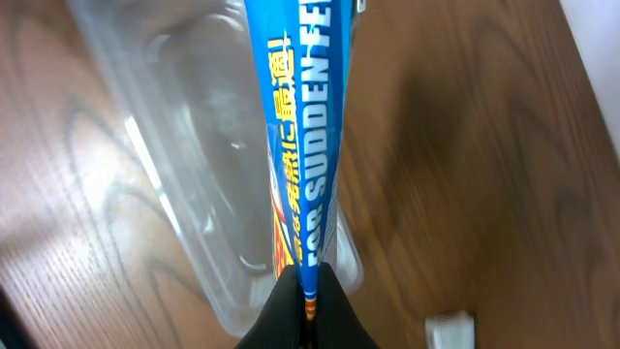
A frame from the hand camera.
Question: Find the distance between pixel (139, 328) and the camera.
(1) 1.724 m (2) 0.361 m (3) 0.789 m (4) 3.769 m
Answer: 2

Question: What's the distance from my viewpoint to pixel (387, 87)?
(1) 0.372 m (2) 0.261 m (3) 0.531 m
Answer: 1

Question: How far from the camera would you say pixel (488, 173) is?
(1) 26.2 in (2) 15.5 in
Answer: 2

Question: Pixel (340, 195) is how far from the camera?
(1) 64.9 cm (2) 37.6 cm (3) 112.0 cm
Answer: 2

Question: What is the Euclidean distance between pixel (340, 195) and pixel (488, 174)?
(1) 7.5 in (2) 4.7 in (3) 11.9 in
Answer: 1

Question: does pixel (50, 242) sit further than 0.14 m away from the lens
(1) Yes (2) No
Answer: 1

